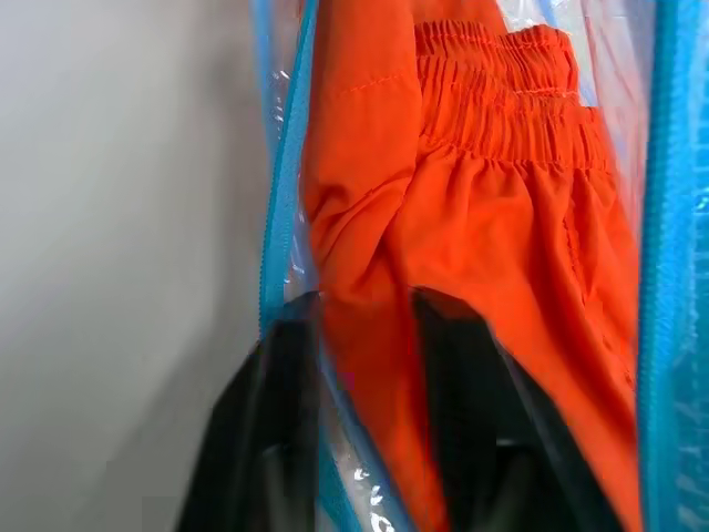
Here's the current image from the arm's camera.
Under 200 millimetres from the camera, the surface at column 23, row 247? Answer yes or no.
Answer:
Yes.
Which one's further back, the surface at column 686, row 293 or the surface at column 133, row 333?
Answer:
surface at column 133, row 333
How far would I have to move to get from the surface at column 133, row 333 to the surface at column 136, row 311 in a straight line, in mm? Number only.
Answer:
5
